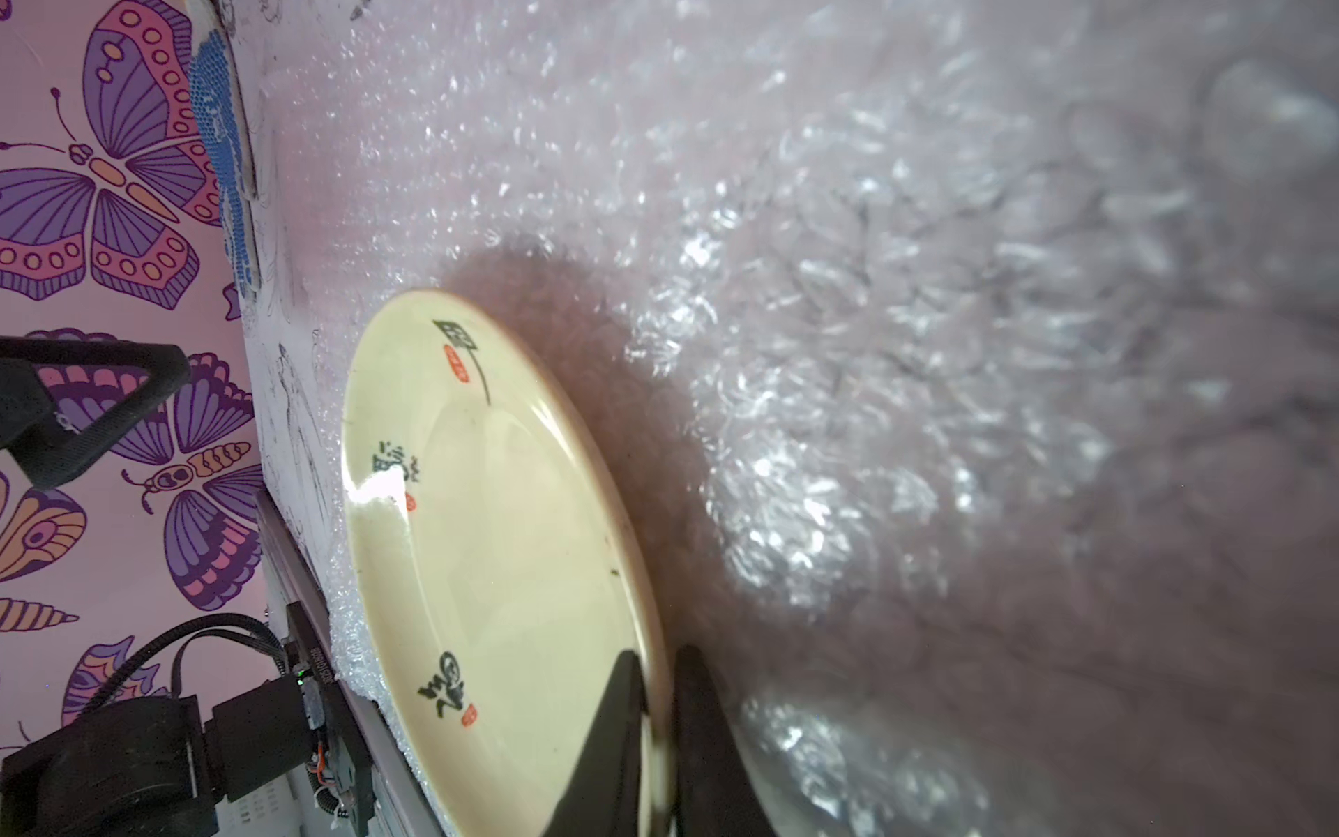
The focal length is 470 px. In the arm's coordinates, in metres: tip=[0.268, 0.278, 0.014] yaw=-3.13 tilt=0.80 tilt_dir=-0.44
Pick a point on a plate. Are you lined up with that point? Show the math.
Plate: pixel (492, 543)
Where the gripper would land if it went straight down: (682, 664)
Gap right in the image: about -0.071 m
Gap up in the image: about 0.006 m
Image right, in the arm's axes = (cos(yaw), sin(yaw)) = (cos(-3.13), sin(-3.13)) = (-1.000, -0.012)
Image up, in the arm's axes = (-sin(yaw), cos(yaw)) = (0.012, -1.000)
Move = gap right * image right + gap up * image up = -0.071 * (-1.000, -0.012) + 0.006 * (0.012, -1.000) = (0.071, -0.005) m
Target = tip + move = (0.268, 0.278) + (0.071, -0.005) = (0.339, 0.273) m
Distance to move = sqrt(0.071^2 + (-0.005)^2) = 0.071 m
Lined up (within 0.02 m)? 0.071 >= 0.02, so no
